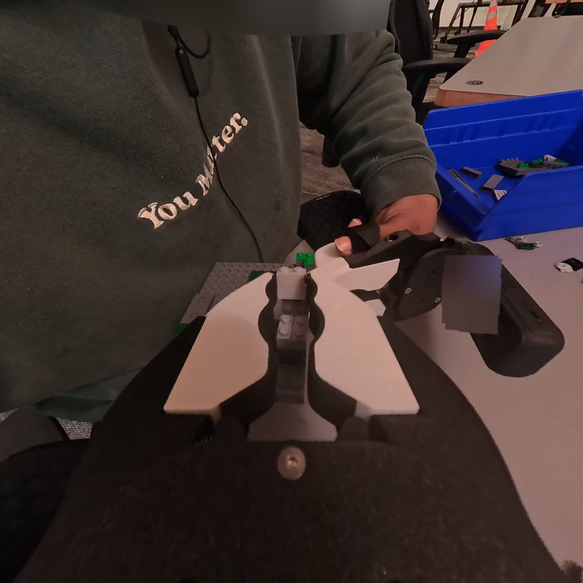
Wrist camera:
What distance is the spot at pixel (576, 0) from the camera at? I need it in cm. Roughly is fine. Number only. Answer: 158
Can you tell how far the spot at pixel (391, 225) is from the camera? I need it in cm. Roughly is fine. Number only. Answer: 21
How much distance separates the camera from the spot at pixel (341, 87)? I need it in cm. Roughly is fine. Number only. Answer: 29
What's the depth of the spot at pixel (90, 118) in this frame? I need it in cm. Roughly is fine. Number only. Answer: 12
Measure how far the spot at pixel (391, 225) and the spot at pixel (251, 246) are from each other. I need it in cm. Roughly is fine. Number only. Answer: 14
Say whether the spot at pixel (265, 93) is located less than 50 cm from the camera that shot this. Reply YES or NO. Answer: YES
